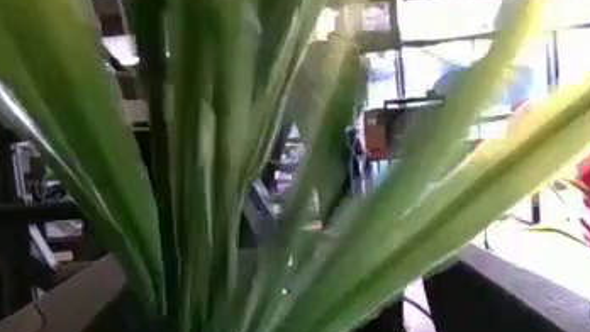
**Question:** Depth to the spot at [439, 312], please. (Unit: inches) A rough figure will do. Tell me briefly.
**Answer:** 4 inches from the camera.

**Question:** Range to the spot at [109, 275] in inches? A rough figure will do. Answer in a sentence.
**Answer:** It's 3 inches away.

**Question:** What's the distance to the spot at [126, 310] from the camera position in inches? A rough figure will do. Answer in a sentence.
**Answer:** It's 3 inches away.

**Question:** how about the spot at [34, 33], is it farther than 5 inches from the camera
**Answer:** no

